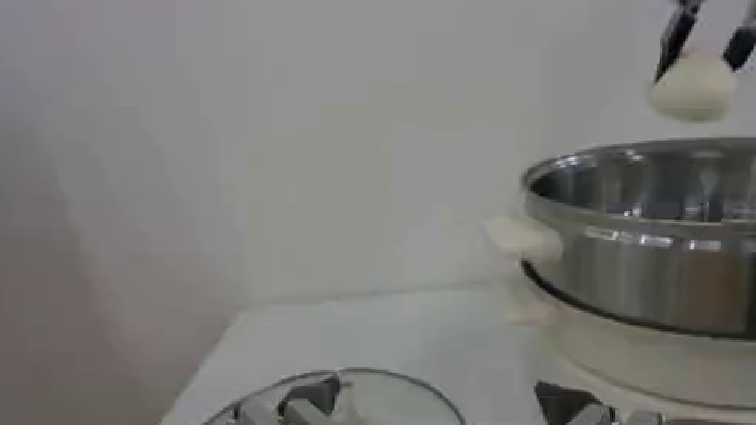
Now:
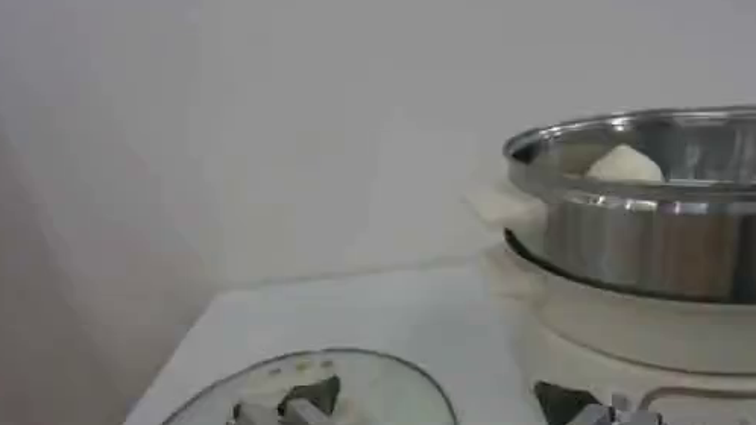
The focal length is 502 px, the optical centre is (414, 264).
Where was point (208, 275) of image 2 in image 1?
[232, 293]
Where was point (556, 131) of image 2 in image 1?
[572, 160]
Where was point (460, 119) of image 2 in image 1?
[480, 145]
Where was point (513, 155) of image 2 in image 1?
[531, 185]
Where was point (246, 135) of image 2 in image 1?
[272, 159]
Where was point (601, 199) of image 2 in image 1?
[616, 234]
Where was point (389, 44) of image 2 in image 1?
[411, 73]
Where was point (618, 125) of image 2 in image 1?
[635, 155]
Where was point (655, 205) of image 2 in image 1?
[669, 242]
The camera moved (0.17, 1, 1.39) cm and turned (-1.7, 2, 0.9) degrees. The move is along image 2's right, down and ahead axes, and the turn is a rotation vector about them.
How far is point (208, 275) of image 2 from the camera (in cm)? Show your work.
Same point in image 1: (232, 293)
Lens distortion: small
Corrected for the turn = (232, 293) rotated by (1.7, -2, -0.9) degrees = (213, 281)
Disparity in y = 281 - 275 = 6 px, too small to triangulate
Estimated depth: about 76.9 cm
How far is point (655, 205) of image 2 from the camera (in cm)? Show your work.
Same point in image 1: (669, 242)
Lens distortion: small
Corrected for the turn = (669, 242) rotated by (1.7, -2, -0.9) degrees = (647, 224)
Disparity in y = 224 - 205 = 19 px
Pixels from centre = 224 - 264 = -40 px
Depth = (focal length * move down - pixels from centre * move ahead) / disparity = (502 * 1 - (-40) * 1.39) / 19 = (502 - (-55.6)) / 19 = 557.6 / 19 = 29.3 cm
